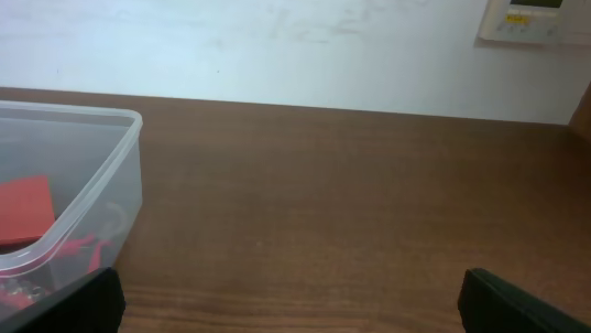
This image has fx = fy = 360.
(1) Report the depth value at the container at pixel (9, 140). I need it in centimetres.
Solution: 33.8cm
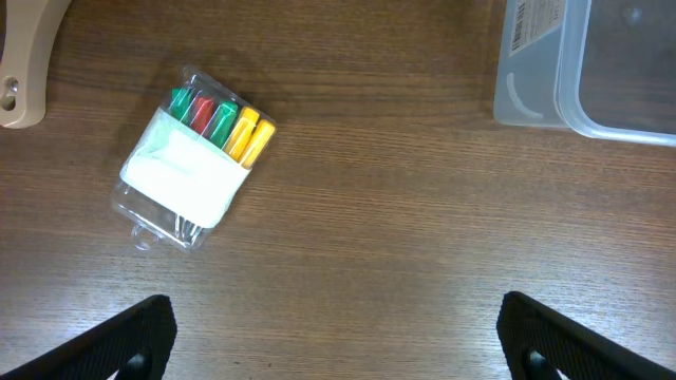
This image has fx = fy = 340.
(2) Report the depth value at the container at pixel (207, 133). I need it in centimetres.
Solution: 22.2cm
